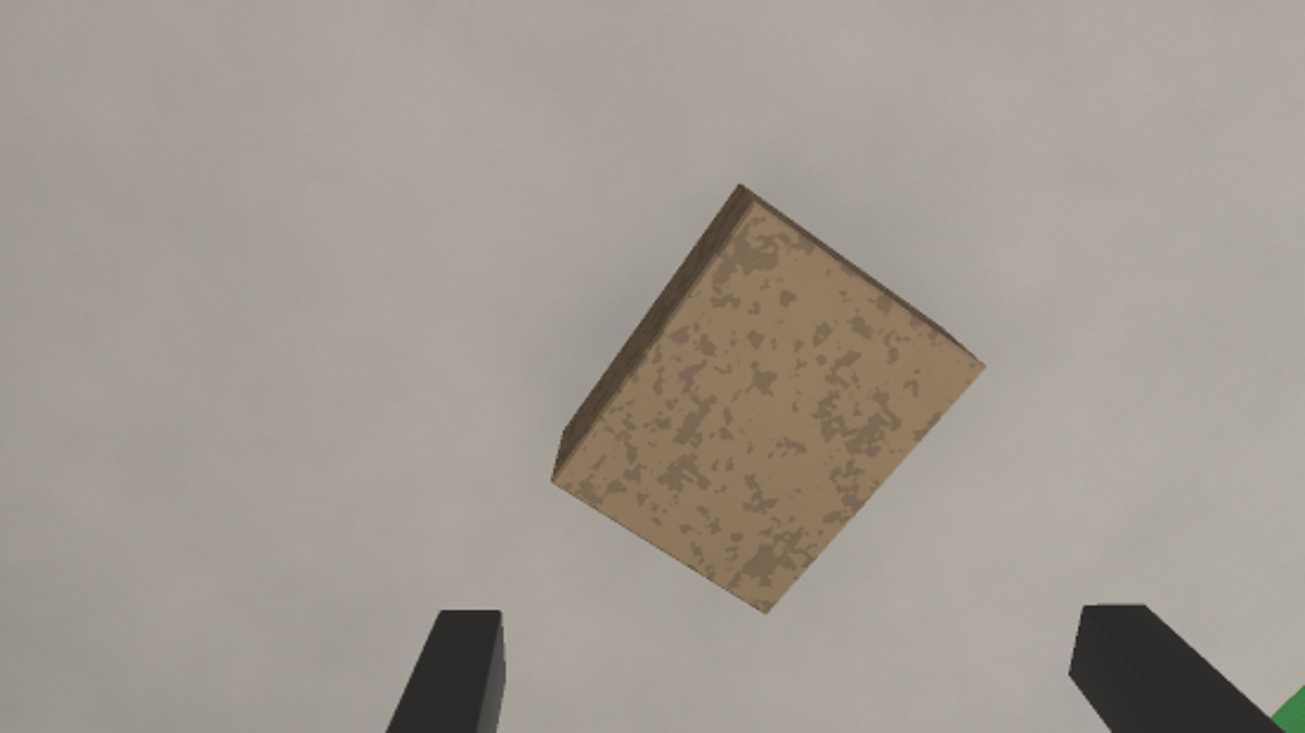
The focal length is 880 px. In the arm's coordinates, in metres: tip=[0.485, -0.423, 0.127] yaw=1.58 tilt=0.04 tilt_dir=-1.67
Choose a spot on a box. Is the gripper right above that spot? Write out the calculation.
Box: pixel (760, 403)
Going straight down, the gripper lands at: (741, 445)
Gap right in the picture ~ 0.003 m
Gap up in the picture ~ 0.010 m
Picture right, in the arm's axes = (cos(yaw), sin(yaw)) = (cos(1.58), sin(1.58)) = (-0.009, 1.000)
Picture up, in the arm's axes = (-sin(yaw), cos(yaw)) = (-1.000, -0.009)
Move = gap right * picture right + gap up * picture up = 0.003 * (-0.009, 1.000) + 0.010 * (-1.000, -0.009) = (-0.010, 0.003) m
Target = tip + move = (0.485, -0.423) + (-0.010, 0.003) = (0.475, -0.420) m
Distance to move = sqrt((-0.010)**2 + 0.003**2) = 0.010 m
Lined up (within 0.02 m)? 0.010 < 0.02, so yes
